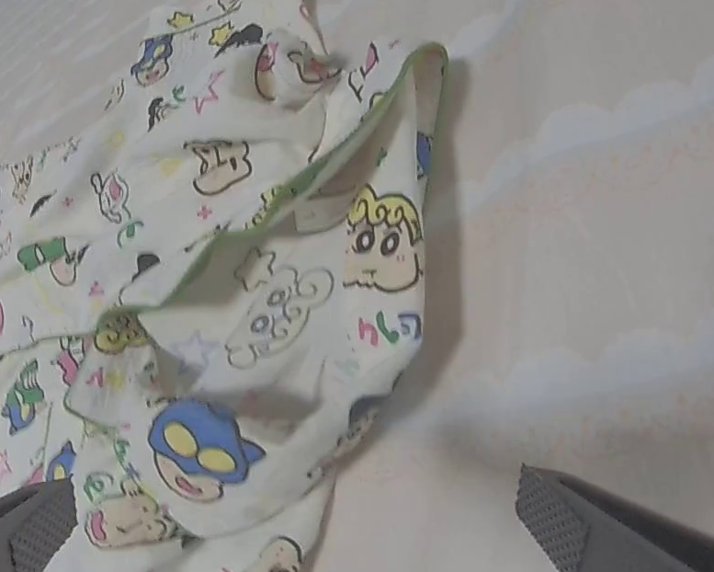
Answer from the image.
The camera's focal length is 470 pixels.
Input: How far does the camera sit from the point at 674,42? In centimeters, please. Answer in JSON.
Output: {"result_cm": 14.1}
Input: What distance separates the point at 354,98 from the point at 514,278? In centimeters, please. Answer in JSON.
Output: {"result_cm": 11.9}
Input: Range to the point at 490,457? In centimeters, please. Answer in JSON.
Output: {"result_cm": 15.0}
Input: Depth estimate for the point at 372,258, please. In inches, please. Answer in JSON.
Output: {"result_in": 6.9}
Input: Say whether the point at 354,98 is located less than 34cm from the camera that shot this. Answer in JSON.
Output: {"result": true}
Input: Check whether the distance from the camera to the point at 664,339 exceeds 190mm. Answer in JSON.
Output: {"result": false}
